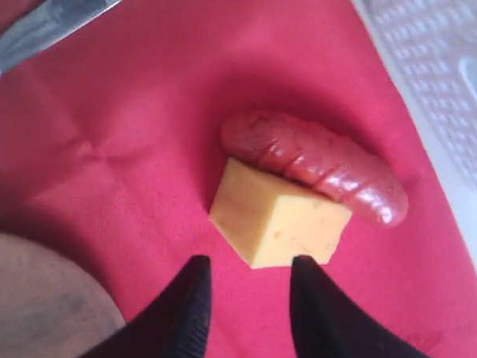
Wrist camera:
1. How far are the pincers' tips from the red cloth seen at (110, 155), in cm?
The gap is 9.8 centimeters.
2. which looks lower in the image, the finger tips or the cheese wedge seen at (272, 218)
The finger tips are lower in the image.
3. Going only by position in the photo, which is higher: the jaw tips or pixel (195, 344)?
In the photo, the jaw tips appear higher than pixel (195, 344).
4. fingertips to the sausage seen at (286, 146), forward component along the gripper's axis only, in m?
Looks like 0.060 meters.
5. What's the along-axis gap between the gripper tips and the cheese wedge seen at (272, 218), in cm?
The cheese wedge seen at (272, 218): 3.9 centimeters.
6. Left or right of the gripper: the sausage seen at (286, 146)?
I'd say right.
